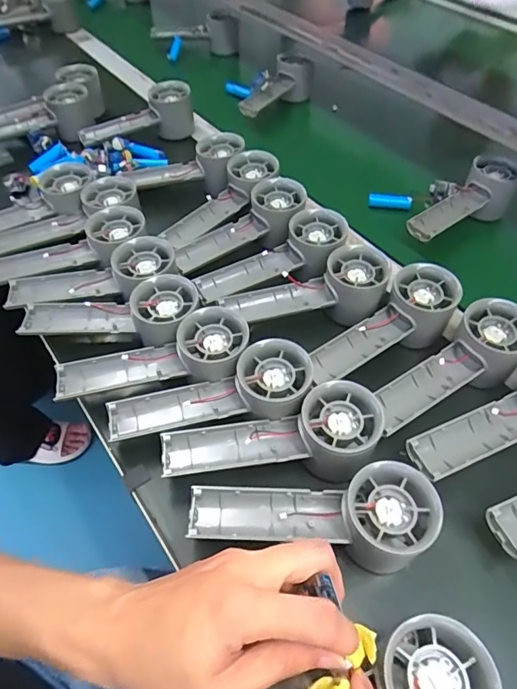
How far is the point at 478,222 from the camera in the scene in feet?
1.820

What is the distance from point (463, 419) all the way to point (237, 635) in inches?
9.10

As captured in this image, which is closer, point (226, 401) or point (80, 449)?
point (226, 401)

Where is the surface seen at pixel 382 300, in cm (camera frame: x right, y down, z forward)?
(11.4, -4.0, 42.7)

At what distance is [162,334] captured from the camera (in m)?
0.387

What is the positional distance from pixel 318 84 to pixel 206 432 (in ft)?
2.177

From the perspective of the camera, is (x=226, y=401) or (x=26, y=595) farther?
(x=226, y=401)

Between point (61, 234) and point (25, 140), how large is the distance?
229 millimetres

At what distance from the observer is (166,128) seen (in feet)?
2.044

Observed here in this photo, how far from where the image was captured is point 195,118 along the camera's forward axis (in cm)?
64.3

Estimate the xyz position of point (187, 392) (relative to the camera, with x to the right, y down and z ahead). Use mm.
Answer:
(-56, 38, 370)

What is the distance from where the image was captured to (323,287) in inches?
17.09

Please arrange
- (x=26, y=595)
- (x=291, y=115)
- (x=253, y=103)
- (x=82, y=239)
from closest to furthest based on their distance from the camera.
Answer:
(x=26, y=595) < (x=82, y=239) < (x=253, y=103) < (x=291, y=115)

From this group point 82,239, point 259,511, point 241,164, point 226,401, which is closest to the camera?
point 259,511

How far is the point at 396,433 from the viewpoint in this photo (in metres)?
0.348

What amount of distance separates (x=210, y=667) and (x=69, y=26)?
3.169 ft

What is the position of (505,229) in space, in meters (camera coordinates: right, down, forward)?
(0.297, -0.138, 0.559)

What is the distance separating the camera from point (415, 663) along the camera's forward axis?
0.810ft

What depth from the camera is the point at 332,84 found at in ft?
2.691

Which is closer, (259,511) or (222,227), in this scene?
(259,511)

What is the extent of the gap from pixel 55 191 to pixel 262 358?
0.304m

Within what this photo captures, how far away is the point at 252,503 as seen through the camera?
0.320 metres

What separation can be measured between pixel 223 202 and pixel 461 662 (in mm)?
440
